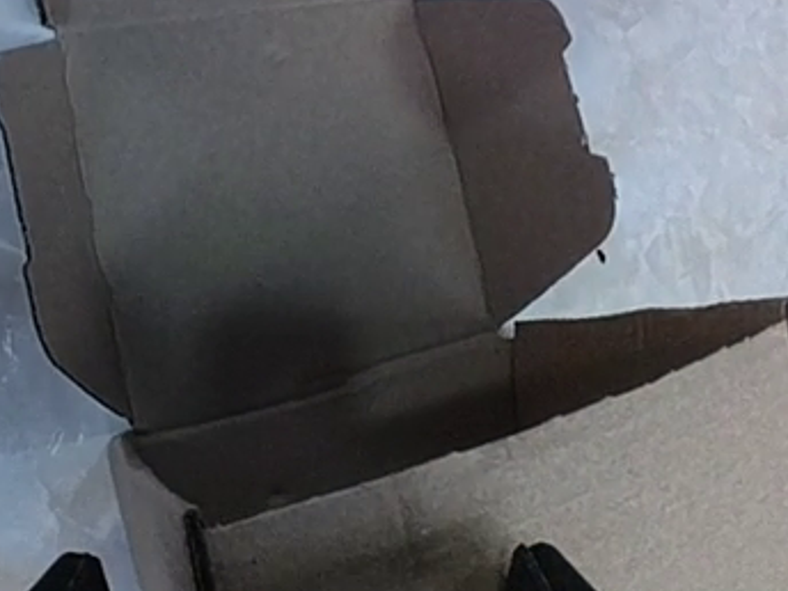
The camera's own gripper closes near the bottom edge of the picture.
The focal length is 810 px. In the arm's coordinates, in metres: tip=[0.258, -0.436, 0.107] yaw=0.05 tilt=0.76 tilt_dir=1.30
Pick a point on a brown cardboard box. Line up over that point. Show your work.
Brown cardboard box: pixel (301, 175)
Where the gripper would land: (305, 587)
Gap right in the image ≈ 0.029 m
Gap up in the image ≈ 0.082 m
Image right, in the arm's axes = (cos(yaw), sin(yaw)) = (cos(0.05), sin(0.05)) = (0.999, 0.050)
Image up, in the arm's axes = (-sin(yaw), cos(yaw)) = (-0.050, 0.999)
Move = gap right × image right + gap up × image up = 0.029 × (0.999, 0.050) + 0.082 × (-0.050, 0.999) = (0.025, 0.083) m
Target = tip + move = (0.258, -0.436) + (0.025, 0.083) = (0.283, -0.353) m
Length of the move = √(0.025² + 0.083²) = 0.087 m
Lined up already (within 0.02 m)? 0.087 ≥ 0.02, so no
